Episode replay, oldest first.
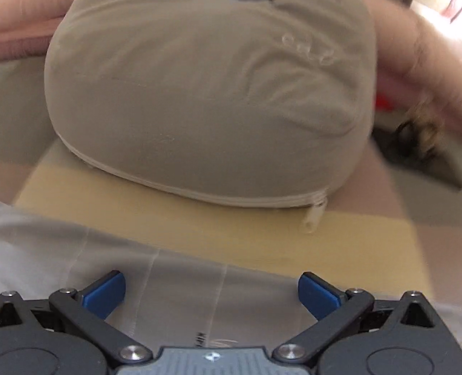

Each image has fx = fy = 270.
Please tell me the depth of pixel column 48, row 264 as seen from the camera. Roughly 5.4 in.
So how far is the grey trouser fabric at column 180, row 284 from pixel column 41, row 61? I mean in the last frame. Roughly 16.6 in.
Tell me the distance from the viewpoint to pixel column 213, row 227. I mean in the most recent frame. Roughly 7.3 in.
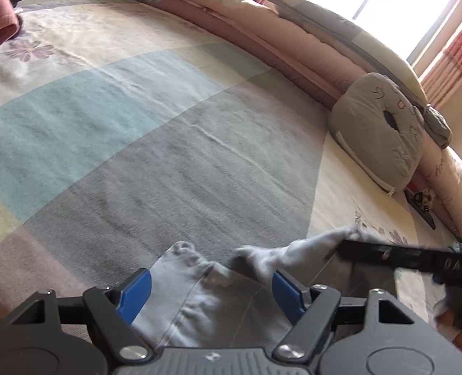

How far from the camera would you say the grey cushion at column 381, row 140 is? Roughly 24.4 in.
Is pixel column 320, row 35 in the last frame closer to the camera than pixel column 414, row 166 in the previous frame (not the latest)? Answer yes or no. No.
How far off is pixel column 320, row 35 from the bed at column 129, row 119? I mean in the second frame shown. Roughly 31.1 in.
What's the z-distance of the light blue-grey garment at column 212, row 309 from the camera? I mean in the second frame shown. Roughly 8.1 in.
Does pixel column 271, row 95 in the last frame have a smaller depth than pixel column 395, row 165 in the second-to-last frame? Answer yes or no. No.
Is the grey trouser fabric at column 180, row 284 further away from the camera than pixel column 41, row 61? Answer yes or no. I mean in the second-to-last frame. No.
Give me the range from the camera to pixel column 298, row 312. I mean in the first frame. Roughly 6.1 in.
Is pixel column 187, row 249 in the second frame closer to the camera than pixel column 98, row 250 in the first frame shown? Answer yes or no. No.
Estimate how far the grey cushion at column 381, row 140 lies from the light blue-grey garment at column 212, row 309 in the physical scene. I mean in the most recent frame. Roughly 24.7 in.
